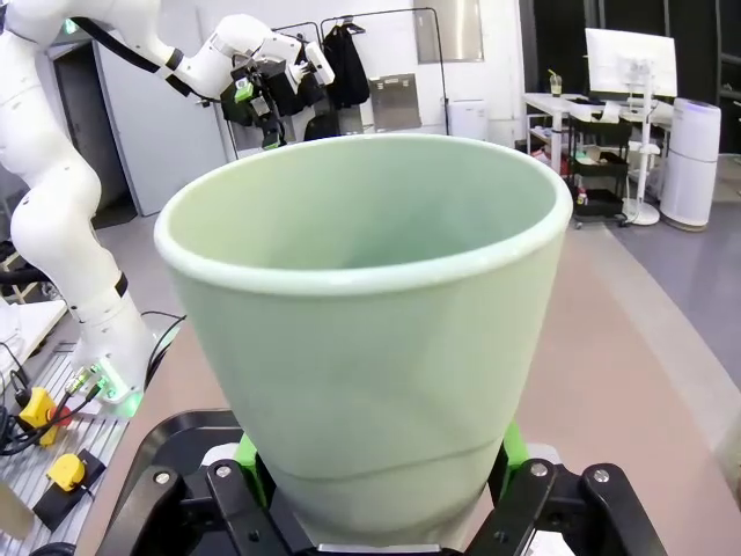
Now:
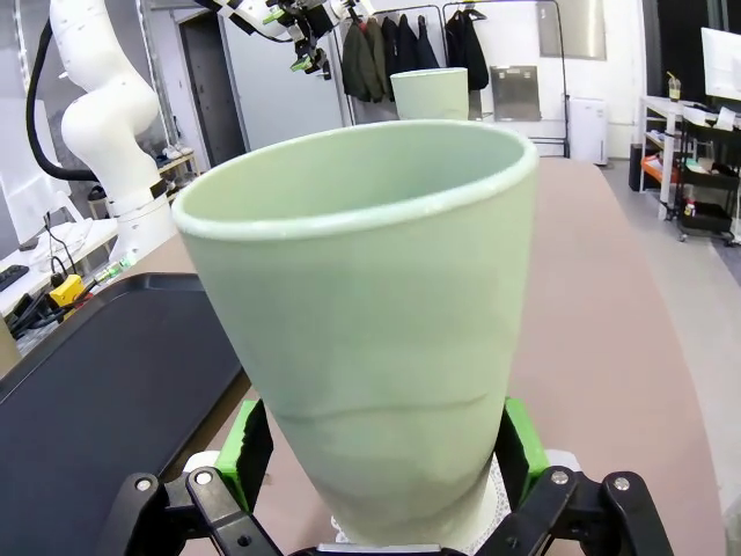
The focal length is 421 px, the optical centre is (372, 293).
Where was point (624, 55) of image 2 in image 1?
[501, 54]
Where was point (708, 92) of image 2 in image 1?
[592, 88]
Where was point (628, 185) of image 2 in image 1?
hidden
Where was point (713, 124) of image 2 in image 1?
[599, 117]
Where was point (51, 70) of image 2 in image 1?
out of view
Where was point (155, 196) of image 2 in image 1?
[121, 294]
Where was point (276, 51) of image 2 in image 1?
[153, 82]
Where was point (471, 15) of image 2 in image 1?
[350, 29]
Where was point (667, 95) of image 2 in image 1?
[547, 90]
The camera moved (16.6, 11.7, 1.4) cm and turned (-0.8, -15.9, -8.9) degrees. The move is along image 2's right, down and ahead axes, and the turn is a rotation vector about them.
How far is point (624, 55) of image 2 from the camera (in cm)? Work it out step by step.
Match in image 1: (501, 54)
Lens distortion: too large to triangulate
Depth ≈ 274.8 cm
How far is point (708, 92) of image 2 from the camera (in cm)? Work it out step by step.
Match in image 1: (592, 88)
Lens distortion: too large to triangulate
Depth ≈ 164.8 cm
